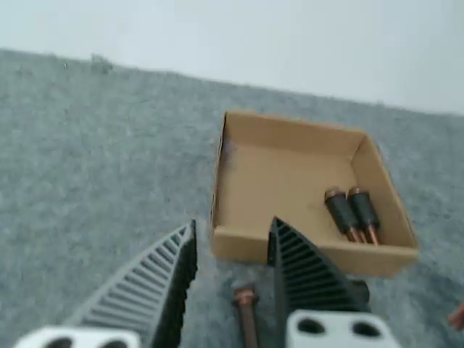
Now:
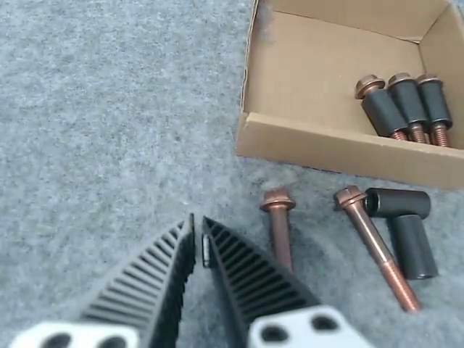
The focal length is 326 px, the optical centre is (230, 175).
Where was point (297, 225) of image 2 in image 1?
[263, 316]
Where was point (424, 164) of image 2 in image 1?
[357, 259]
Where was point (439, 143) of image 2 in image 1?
[372, 241]
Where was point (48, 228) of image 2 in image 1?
hidden
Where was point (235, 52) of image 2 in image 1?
[208, 176]
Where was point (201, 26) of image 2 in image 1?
[181, 158]
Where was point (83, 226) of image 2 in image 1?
hidden
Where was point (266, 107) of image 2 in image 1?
[233, 219]
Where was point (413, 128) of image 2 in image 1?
[351, 231]
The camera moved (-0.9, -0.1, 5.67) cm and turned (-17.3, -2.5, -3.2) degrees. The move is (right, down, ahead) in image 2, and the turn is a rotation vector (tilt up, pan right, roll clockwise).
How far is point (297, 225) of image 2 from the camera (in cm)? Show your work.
Match in image 1: (263, 316)
Lens distortion: small
Without the rotation = (263, 316) rotated by (17.3, 2.5, 3.2) degrees = (270, 212)
Parallax in x = 270 - 297 = -27 px
Pixels from centre = 270 - 230 = 40 px
Depth = (focal length × move right - pixels from centre × move ahead) / parallax = (326 × (-0.9) - 40 × 5.67) / (-27) = (-293.4 - 226.8) / (-27) = -520.2 / (-27) = 19.3 cm
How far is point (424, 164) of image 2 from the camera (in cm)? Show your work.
Match in image 1: (357, 259)
Lens distortion: small
Without the rotation = (357, 259) rotated by (17.3, 2.5, 3.2) degrees = (367, 167)
Parallax in x = 367 - 424 = -57 px
Pixels from centre = 367 - 230 = 137 px
Depth = (focal length × move right - pixels from centre × move ahead) / parallax = (326 × (-0.9) - 137 × 5.67) / (-57) = (-293.4 - 776.79) / (-57) = -1070.19 / (-57) = 18.8 cm
